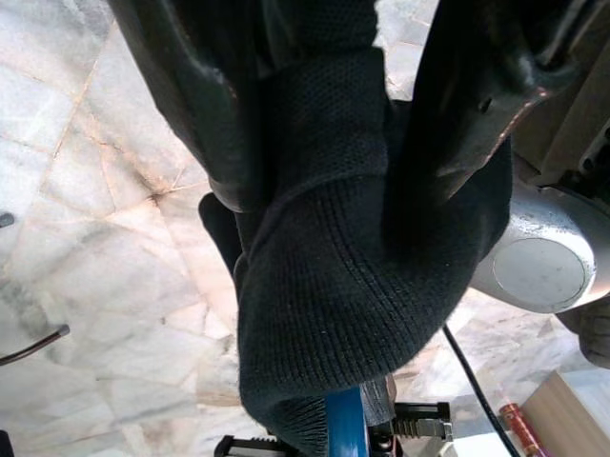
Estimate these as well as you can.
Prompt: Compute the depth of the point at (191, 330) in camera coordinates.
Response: It's 1223 mm away.

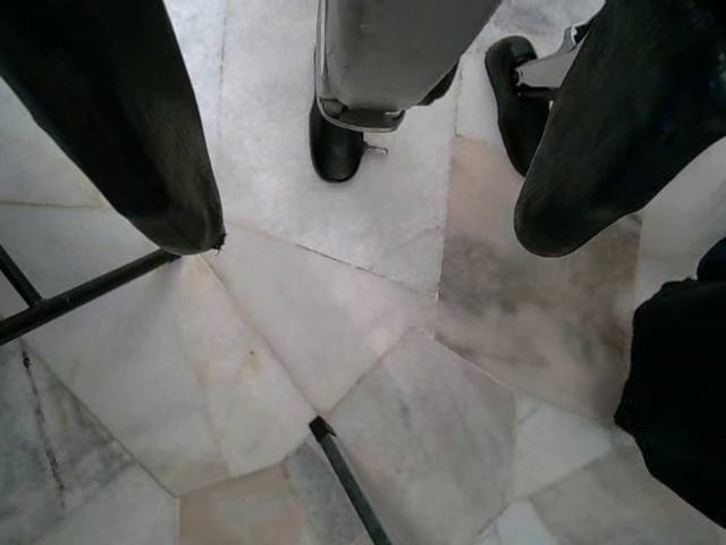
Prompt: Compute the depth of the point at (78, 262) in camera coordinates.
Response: It's 572 mm away.

